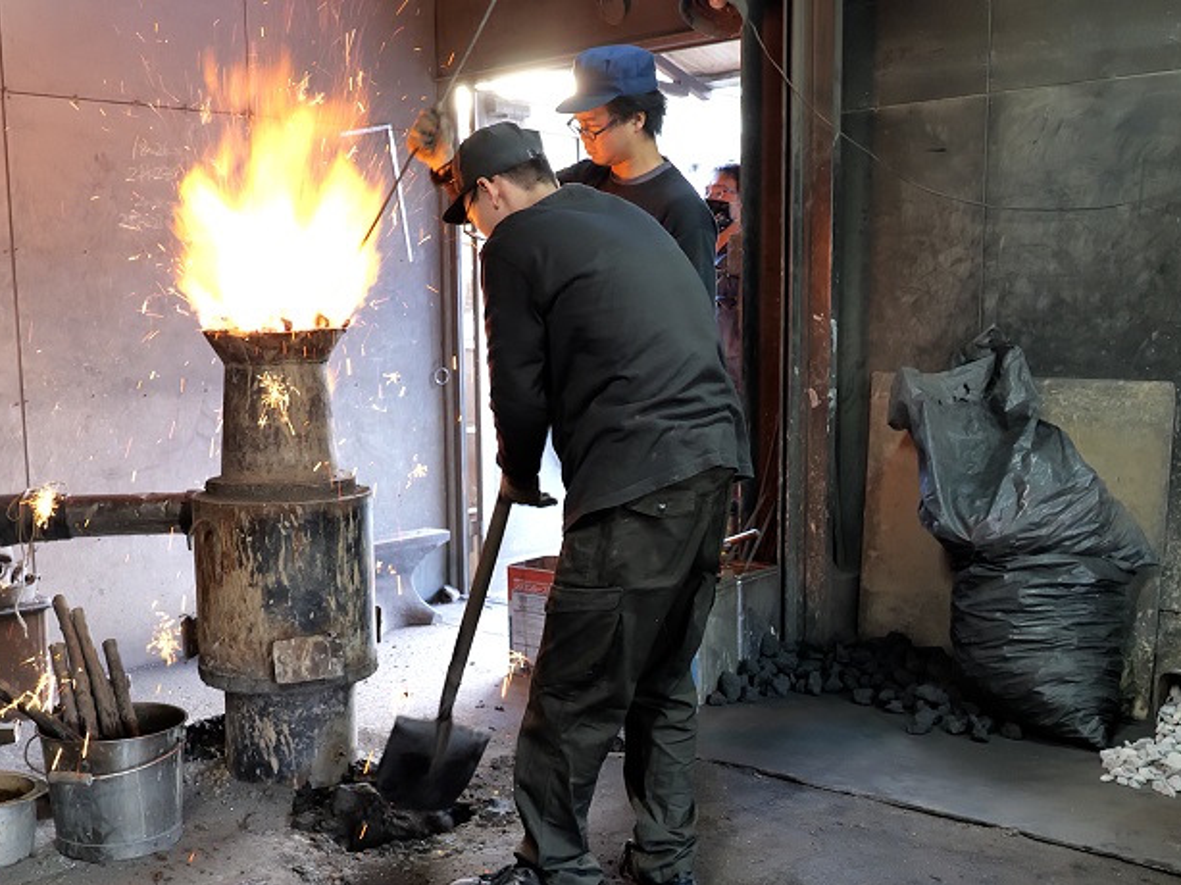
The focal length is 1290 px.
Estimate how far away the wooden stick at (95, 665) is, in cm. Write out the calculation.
Endpoints: (82, 609), (117, 737)
Actual span ≈ 41.2 cm
Apparent span = √((117 - 82)² + (737 - 609)²) = 133 px
Depth = focal length × actual span / apparent span = 1290 × 41.2 / 133 = 399.6 cm
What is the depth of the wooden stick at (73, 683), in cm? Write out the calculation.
Endpoints: (64, 644), (81, 737)
Actual span ≈ 29.4 cm
Apparent span = √((81 - 64)² + (737 - 644)²) = 95 px
Depth = focal length × actual span / apparent span = 1290 × 29.4 / 95 = 399.2 cm
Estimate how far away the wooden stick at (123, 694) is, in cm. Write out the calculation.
Endpoints: (110, 638), (132, 737)
Actual span ≈ 32.0 cm
Apparent span = √((132 - 110)² + (737 - 638)²) = 101 px
Depth = focal length × actual span / apparent span = 1290 × 32.0 / 101 = 408.7 cm
